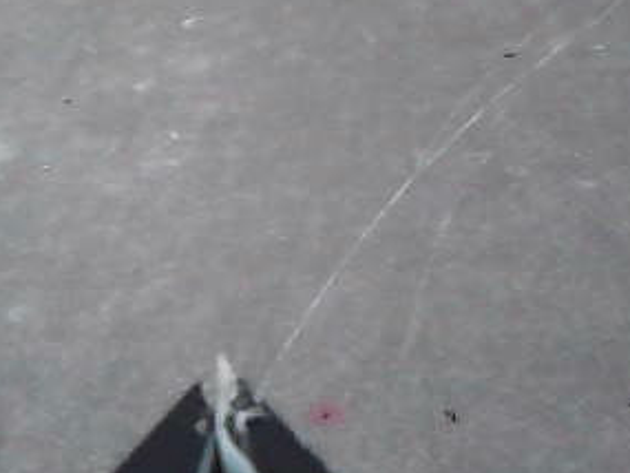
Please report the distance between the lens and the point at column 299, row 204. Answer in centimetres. 40.8 centimetres.
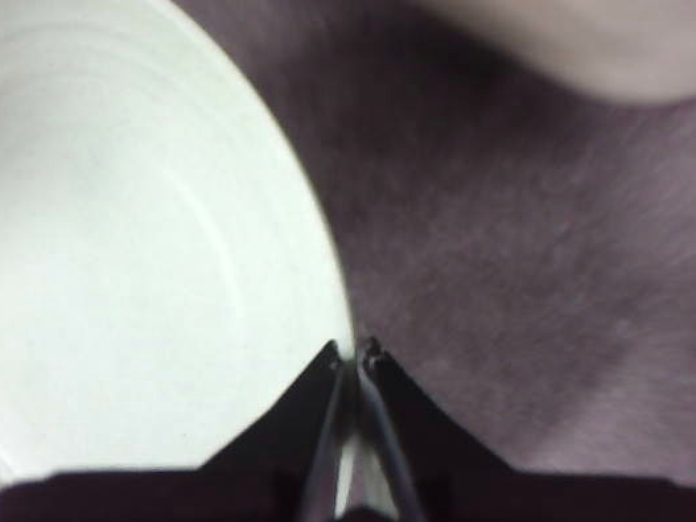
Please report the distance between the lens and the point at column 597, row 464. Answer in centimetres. 20.0 centimetres.
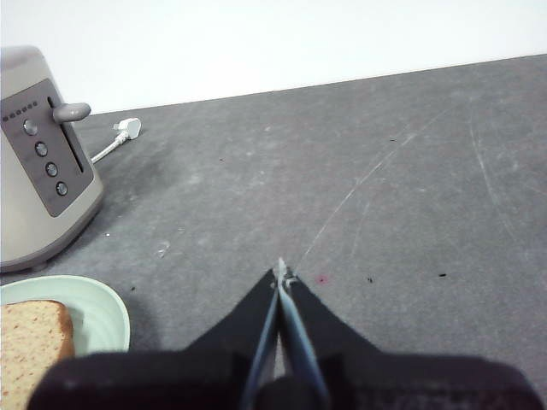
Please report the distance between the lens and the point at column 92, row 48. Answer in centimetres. 76.0 centimetres.
